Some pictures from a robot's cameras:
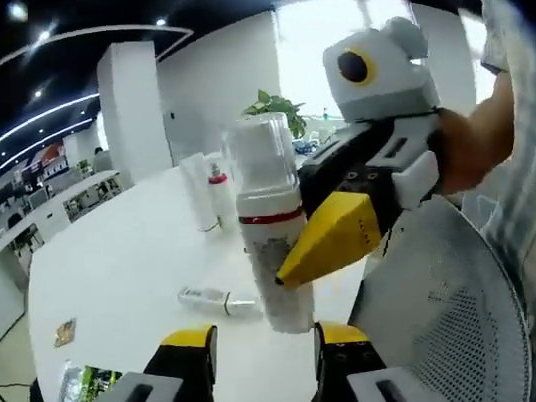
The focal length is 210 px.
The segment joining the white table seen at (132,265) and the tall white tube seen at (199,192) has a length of 9.0 inches.
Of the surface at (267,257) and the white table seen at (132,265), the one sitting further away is the white table seen at (132,265).
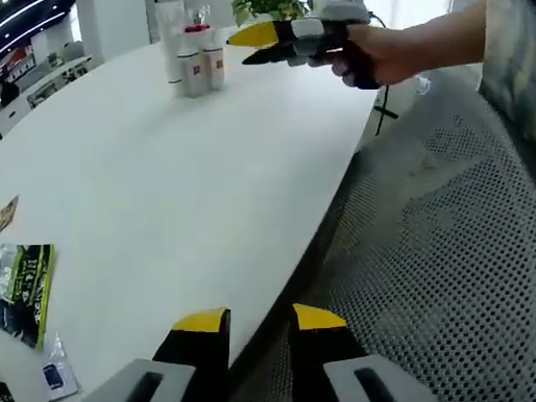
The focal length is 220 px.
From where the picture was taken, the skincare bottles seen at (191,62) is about 11.5 inches away.
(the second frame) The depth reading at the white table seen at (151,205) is 7.5 inches.
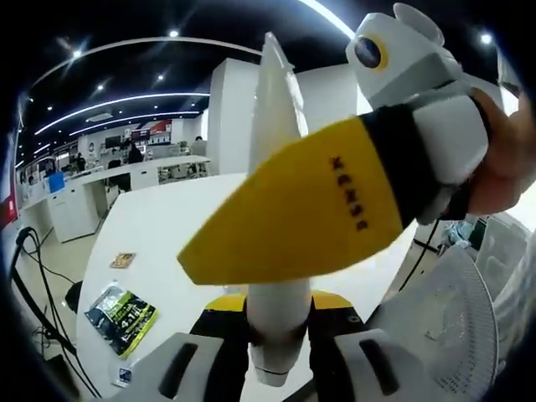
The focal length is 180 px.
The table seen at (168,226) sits 18.6 inches from the camera.
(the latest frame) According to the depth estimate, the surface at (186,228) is 18.6 inches from the camera.
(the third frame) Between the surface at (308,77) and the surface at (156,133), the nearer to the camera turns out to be the surface at (308,77).
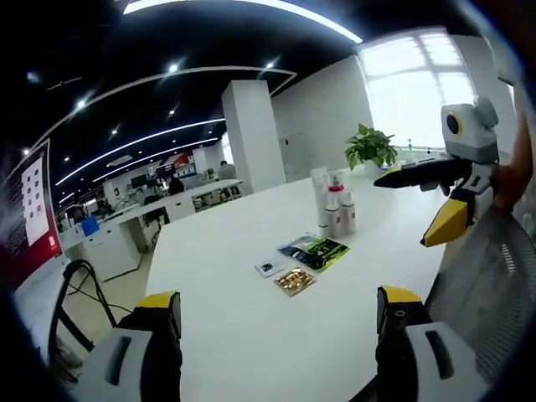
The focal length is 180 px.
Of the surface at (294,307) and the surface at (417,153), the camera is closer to the surface at (294,307).
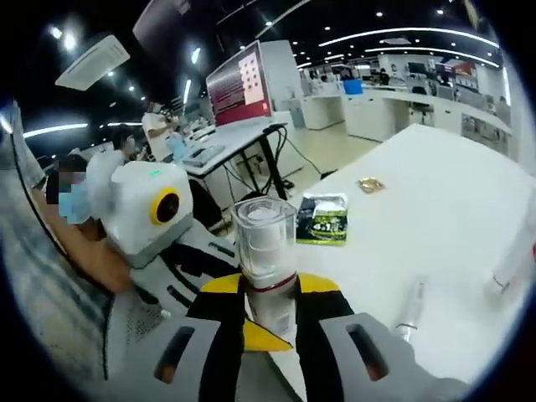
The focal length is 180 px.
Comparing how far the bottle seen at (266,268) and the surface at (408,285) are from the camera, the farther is the surface at (408,285).
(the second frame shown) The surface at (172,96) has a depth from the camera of 13.7 inches.
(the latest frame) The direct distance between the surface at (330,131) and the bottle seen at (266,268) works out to 136.6 inches.
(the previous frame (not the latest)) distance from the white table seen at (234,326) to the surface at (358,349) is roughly 7.5 inches
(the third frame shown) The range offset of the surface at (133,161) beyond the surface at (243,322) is 95.2 inches.
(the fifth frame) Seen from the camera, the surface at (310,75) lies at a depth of 172.8 inches.
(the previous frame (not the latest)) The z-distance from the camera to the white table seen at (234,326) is 9.3 inches.
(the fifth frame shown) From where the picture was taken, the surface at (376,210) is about 13.0 inches away.
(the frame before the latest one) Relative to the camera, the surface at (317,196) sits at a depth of 17.3 inches.
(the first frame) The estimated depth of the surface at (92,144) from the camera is 156.6 inches.
